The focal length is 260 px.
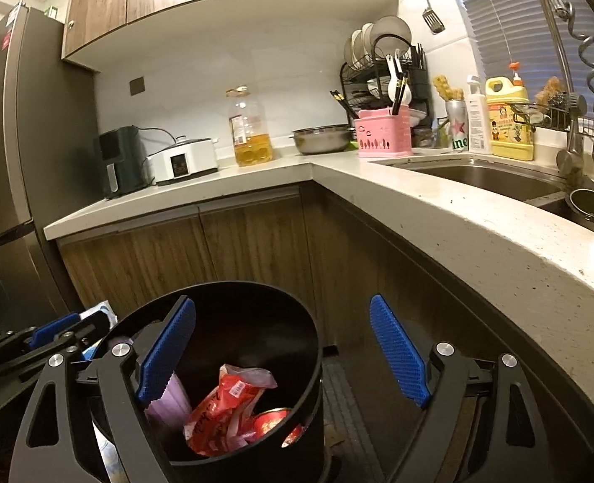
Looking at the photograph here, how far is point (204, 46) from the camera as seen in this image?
94.2 centimetres

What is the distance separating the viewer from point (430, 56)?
70.0 centimetres

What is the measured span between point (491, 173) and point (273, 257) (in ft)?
2.22

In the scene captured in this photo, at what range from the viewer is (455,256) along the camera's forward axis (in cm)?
16.8

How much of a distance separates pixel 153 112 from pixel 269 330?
4.078ft

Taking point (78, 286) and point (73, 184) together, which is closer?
point (78, 286)

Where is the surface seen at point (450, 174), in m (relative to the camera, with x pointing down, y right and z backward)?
(-0.175, 0.421, -0.587)

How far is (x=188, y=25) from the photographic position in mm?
775

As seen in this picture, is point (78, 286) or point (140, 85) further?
point (140, 85)

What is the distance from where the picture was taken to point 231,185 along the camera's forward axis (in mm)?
665

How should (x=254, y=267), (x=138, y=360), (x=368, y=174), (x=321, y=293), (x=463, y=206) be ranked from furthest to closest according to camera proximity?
(x=321, y=293), (x=254, y=267), (x=368, y=174), (x=463, y=206), (x=138, y=360)

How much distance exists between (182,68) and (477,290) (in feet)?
4.59

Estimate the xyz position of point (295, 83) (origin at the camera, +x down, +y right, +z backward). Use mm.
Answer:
(-780, 3, -1093)

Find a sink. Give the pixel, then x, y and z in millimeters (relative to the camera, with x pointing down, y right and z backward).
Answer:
(474, 174), at (-175, 491, -558)

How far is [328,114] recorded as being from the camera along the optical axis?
117.0 centimetres

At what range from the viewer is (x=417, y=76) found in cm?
76.4

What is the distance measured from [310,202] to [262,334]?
0.49 m

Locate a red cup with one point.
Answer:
[273,422]

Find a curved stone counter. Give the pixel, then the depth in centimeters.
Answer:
(474, 233), 14.2 centimeters

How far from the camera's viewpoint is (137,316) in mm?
250

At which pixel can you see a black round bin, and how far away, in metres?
(269, 304), 0.279 metres
